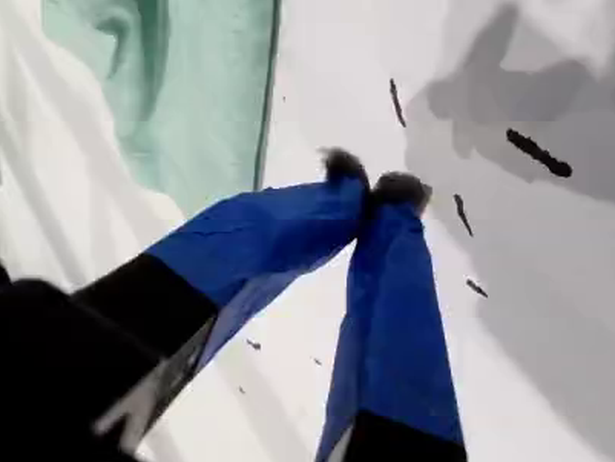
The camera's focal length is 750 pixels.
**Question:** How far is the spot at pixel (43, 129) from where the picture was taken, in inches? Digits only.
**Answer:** 20.1

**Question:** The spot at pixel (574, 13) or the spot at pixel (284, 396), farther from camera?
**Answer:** spot at pixel (284, 396)

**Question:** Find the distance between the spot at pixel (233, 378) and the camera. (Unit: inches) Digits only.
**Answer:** 14.0

